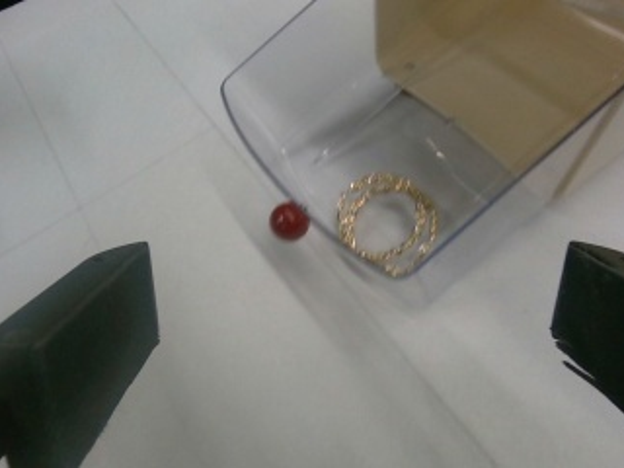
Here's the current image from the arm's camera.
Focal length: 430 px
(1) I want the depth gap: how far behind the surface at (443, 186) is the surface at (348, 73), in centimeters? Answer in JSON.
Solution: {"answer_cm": 4.2}
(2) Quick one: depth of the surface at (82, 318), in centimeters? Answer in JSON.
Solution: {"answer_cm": 6.7}
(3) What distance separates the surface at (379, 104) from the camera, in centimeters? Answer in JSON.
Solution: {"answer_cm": 24.7}
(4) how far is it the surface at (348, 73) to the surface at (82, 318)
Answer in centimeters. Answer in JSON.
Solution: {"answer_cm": 22.7}
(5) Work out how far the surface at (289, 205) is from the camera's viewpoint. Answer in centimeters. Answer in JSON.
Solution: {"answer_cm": 17.8}
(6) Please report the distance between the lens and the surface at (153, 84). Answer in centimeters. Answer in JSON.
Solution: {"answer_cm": 28.7}
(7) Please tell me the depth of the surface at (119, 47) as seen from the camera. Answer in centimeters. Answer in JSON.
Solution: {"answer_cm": 31.3}
